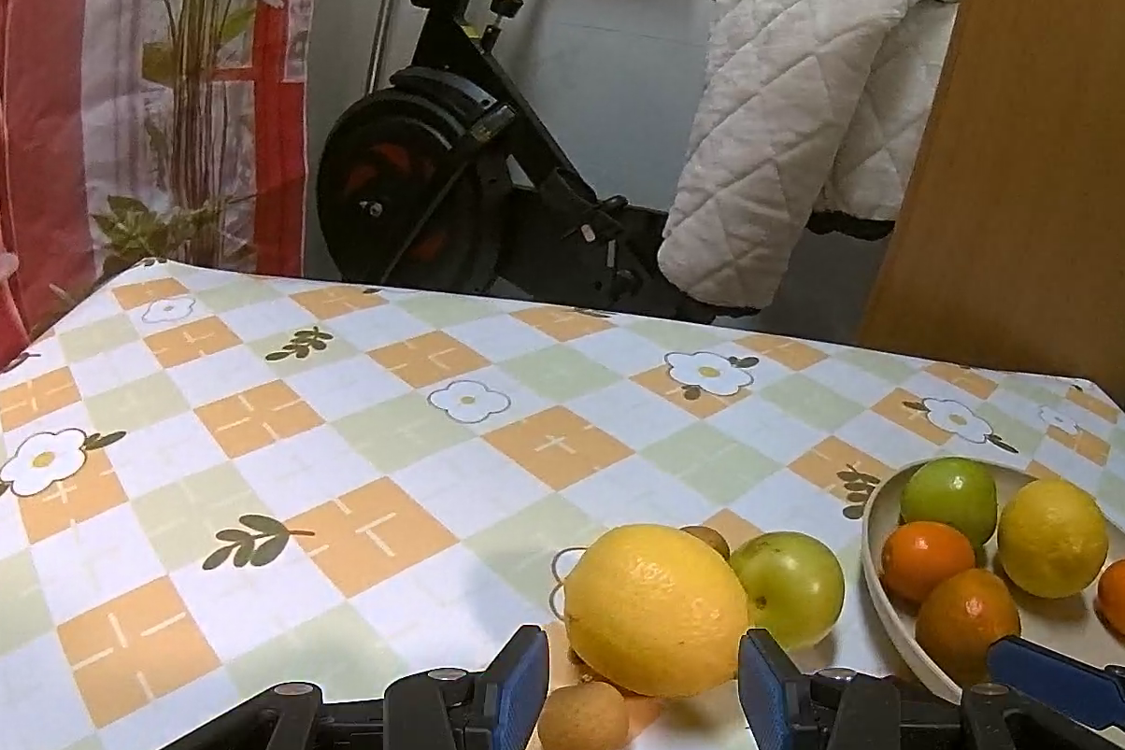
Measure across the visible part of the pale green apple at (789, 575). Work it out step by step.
True size ≈ 4.3 cm
Edge pixels: (774, 532), (814, 643)
Size in the image = √((814 - 774)² + (643 - 532)²) = 118 px
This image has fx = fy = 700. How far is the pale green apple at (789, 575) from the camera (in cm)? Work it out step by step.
Distance = focal length · true size / size in the image = 700 · 4.3 / 118 = 25.5 cm
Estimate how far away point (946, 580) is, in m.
0.26
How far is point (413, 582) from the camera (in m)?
0.26
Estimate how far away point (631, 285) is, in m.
1.08
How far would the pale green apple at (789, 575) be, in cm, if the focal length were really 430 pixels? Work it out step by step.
Distance = focal length · true size / size in the image = 430 · 4.3 / 118 = 15.7 cm
